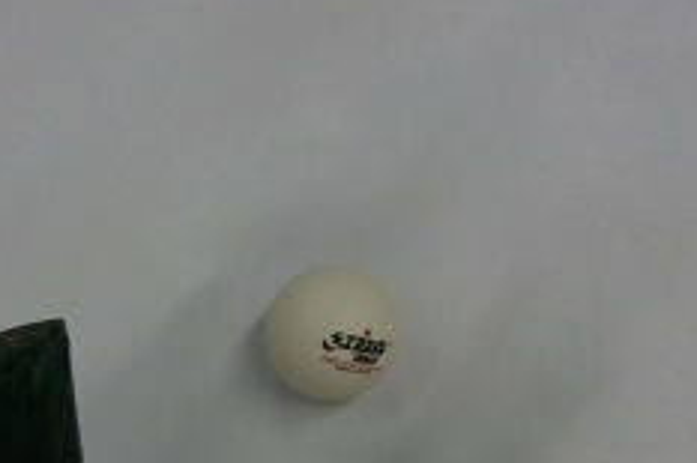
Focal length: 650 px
The width of the white ball is 1.5 inches.
